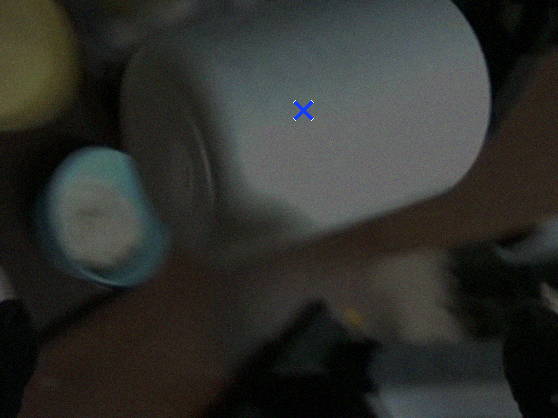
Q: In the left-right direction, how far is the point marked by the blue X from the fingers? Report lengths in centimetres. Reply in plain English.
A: 1.1 centimeters right.
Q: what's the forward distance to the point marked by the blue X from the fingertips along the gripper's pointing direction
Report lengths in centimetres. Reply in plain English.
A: Around 4.5 centimeters to go.
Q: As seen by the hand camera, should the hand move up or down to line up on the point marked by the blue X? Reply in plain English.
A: The gripper should go up.
